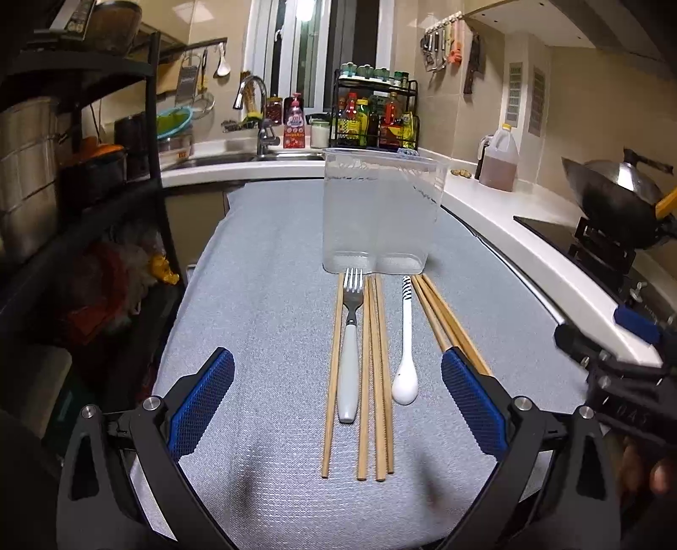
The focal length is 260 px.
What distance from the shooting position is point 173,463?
4.1 centimetres

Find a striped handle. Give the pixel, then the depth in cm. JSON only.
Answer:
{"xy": [405, 346], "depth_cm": 23.0}

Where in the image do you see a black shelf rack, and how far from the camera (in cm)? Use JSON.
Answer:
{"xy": [120, 206], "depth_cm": 47.6}

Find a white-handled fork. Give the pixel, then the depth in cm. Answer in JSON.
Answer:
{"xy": [350, 350], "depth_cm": 22.1}

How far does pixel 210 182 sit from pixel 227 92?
2.273 ft

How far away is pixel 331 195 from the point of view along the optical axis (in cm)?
28.7

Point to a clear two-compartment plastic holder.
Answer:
(381, 216)

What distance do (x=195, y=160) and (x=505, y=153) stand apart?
1.310 metres

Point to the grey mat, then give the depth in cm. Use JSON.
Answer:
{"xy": [262, 304], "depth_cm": 27.8}

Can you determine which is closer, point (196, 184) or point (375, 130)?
point (196, 184)

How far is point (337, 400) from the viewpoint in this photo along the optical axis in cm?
18.5

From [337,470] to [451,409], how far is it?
105 mm

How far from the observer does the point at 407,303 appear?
0.288m

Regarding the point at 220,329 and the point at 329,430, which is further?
the point at 220,329

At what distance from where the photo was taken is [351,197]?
288mm

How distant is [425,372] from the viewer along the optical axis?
214 mm

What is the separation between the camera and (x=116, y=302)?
20.26 inches

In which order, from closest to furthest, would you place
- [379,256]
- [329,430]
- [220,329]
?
[329,430] → [220,329] → [379,256]

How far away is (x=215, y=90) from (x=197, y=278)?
1.200 metres

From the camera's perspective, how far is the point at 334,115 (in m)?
1.054

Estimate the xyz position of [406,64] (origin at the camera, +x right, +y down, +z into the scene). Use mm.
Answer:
(358, -1108, 1002)

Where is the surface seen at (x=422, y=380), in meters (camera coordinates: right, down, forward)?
(0.073, 0.093, 0.206)
